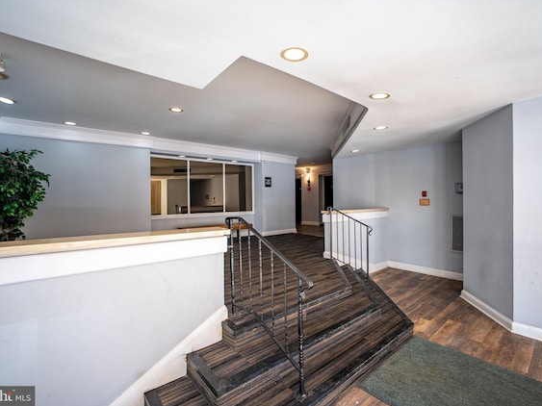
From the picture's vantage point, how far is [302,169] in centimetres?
1077

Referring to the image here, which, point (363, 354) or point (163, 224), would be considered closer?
point (363, 354)

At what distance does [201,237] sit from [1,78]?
2.63 metres

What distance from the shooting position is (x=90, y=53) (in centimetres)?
175

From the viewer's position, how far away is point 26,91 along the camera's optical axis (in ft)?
9.87

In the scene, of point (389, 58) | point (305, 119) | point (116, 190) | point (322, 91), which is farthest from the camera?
point (116, 190)

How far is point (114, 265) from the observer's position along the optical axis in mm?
1883

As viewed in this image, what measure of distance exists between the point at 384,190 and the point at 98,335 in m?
5.44

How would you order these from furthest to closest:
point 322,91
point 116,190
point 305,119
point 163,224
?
point 163,224, point 116,190, point 305,119, point 322,91

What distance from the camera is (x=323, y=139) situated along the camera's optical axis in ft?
18.7

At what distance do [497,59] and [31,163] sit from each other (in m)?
6.13

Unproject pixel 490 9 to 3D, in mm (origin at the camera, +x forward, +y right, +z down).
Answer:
(1347, 1191, -1052)

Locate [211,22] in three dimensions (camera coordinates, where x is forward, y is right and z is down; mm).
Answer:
(1445, -337, -1024)

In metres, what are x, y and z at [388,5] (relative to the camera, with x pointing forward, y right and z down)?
(1.31, 0.62, -1.04)

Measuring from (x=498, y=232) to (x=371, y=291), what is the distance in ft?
5.93

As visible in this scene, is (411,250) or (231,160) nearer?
(411,250)

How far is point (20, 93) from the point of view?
121 inches

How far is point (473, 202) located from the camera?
11.8ft

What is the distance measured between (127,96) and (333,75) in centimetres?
257

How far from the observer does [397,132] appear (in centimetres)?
386

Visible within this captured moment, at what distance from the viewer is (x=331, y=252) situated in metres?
4.63

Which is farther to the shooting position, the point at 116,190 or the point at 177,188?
the point at 177,188

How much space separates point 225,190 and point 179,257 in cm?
502
